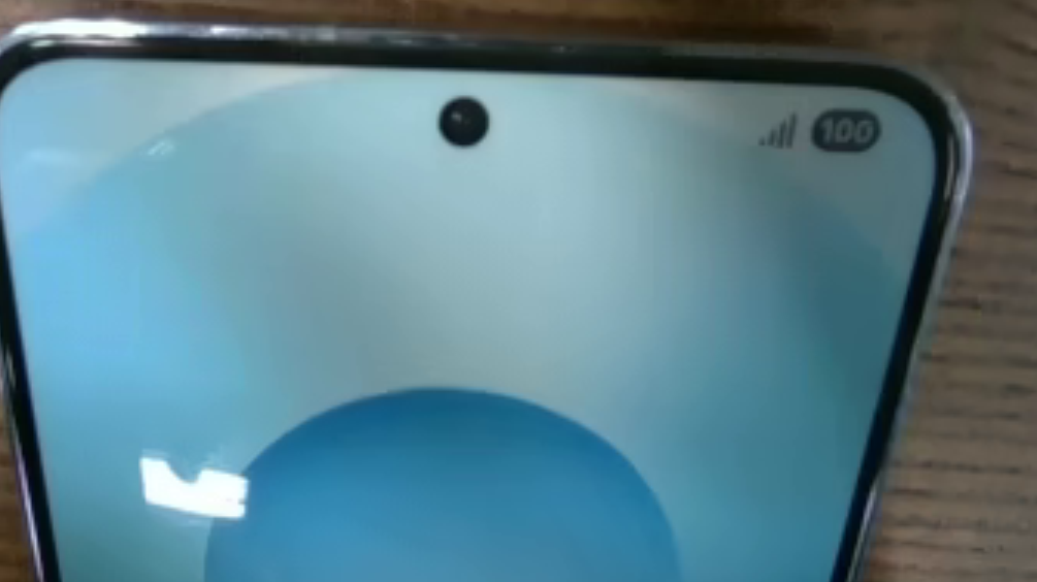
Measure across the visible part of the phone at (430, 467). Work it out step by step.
True size ≈ 7.2 cm
Opposite edges: (20, 467), (880, 467)
Apparent size = 880 - 20 = 860 px
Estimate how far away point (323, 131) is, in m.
0.070
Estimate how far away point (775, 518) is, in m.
0.085
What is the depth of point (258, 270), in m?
0.075
